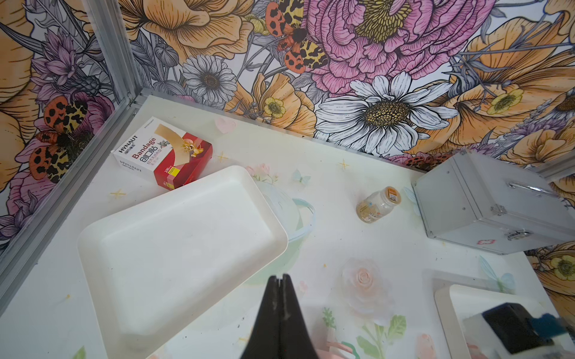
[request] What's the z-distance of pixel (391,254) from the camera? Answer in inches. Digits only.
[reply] 18.2
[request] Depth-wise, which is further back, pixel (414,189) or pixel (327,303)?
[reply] pixel (414,189)
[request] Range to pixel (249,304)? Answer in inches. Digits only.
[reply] 13.0
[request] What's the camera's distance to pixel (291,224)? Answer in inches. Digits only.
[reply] 16.8
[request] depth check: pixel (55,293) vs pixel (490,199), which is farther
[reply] pixel (490,199)
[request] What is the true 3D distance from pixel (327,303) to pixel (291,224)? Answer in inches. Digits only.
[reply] 5.9
